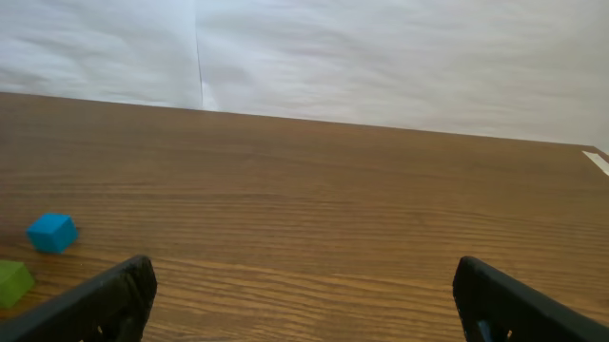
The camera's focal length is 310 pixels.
Is the blue cube @ (50, 233) to the gripper's left or to its right? left
